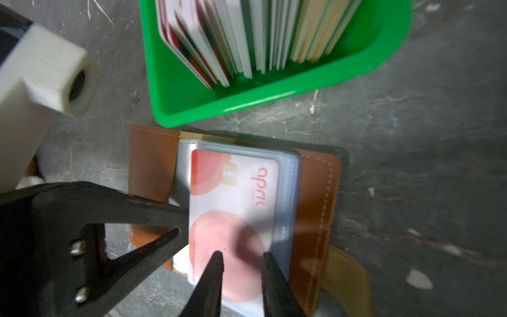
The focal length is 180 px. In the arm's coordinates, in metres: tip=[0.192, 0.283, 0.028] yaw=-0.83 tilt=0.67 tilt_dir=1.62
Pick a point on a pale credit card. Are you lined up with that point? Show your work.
Pale credit card: pixel (233, 197)
Where the gripper would land, going straight down: (245, 256)
Offset right in the picture ≈ -0.006 m
Offset up in the picture ≈ 0.030 m
Picture right, in the arm's axes = (cos(yaw), sin(yaw)) = (cos(-0.83), sin(-0.83)) = (0.675, -0.738)
Picture up, in the arm's axes = (-sin(yaw), cos(yaw)) = (0.738, 0.675)
Move = offset right × picture right + offset up × picture up = -0.006 × (0.675, -0.738) + 0.030 × (0.738, 0.675) = (0.018, 0.025) m
Target = tip + move = (0.192, 0.283) + (0.018, 0.025) = (0.210, 0.308) m
Length of the move = √(0.018² + 0.025²) = 0.031 m
Lined up (within 0.02 m)? 0.031 ≥ 0.02, so no
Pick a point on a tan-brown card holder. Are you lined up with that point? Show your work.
Tan-brown card holder: pixel (315, 209)
Where the gripper would land, going straight down: (245, 256)
Offset right in the picture ≈ 0.035 m
Offset up in the picture ≈ 0.028 m
Picture right, in the arm's axes = (cos(yaw), sin(yaw)) = (cos(-0.83), sin(-0.83)) = (0.675, -0.738)
Picture up, in the arm's axes = (-sin(yaw), cos(yaw)) = (0.738, 0.675)
Move = offset right × picture right + offset up × picture up = 0.035 × (0.675, -0.738) + 0.028 × (0.738, 0.675) = (0.044, -0.007) m
Target = tip + move = (0.192, 0.283) + (0.044, -0.007) = (0.236, 0.276) m
Length of the move = √(0.044² + (-0.007)²) = 0.045 m
Lined up (within 0.02 m)? 0.045 ≥ 0.02, so no
